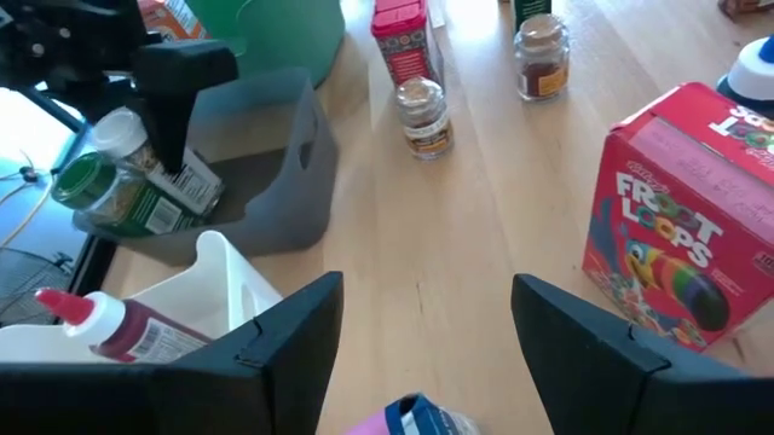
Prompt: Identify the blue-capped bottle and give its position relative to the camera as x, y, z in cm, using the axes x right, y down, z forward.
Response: (16.6, -6.4, 18.1)

